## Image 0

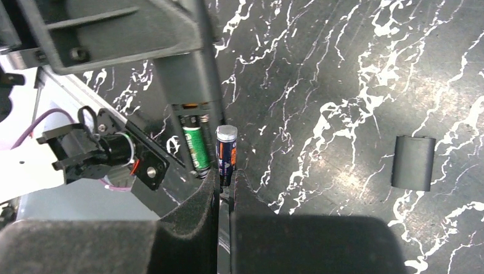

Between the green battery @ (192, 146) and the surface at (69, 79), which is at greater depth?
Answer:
surface at (69, 79)
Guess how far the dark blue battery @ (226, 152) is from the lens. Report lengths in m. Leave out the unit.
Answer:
0.130
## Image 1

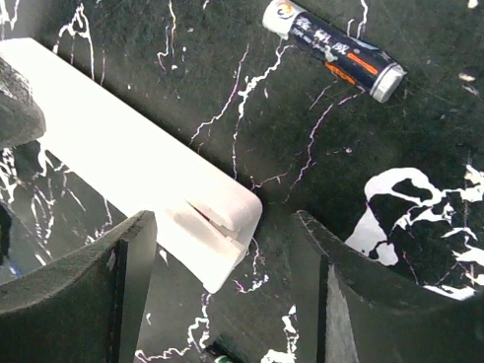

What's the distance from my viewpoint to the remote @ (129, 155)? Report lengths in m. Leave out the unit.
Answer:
0.166
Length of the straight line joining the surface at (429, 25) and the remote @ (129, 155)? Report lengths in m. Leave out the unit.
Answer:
0.113
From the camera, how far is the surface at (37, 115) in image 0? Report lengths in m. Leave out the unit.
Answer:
0.658
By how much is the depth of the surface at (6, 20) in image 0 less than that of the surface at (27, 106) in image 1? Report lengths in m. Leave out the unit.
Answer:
0.050
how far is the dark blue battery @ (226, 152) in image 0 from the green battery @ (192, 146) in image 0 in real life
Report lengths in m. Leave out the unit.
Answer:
0.043
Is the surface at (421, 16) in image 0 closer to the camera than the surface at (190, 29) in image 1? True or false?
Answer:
False
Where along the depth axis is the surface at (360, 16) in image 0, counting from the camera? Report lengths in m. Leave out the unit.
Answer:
0.323
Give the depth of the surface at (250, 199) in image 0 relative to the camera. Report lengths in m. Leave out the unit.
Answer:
0.097
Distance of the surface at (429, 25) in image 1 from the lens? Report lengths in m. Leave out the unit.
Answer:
0.106
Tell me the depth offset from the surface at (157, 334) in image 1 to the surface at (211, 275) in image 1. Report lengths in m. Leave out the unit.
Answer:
-0.085
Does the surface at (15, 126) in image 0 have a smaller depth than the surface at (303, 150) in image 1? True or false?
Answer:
False
